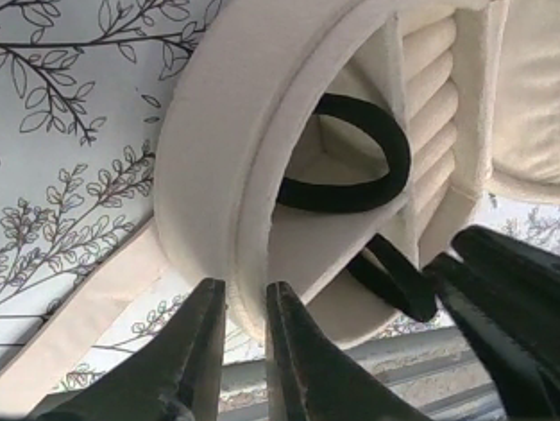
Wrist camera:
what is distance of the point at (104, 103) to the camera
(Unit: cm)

14.5 cm.

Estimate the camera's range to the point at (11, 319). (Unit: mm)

153 mm.

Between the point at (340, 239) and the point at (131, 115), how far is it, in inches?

2.2 in.

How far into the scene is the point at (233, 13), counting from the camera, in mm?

147 mm.

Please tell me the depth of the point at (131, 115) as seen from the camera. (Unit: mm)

151 mm.

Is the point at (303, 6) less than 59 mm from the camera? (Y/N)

N.

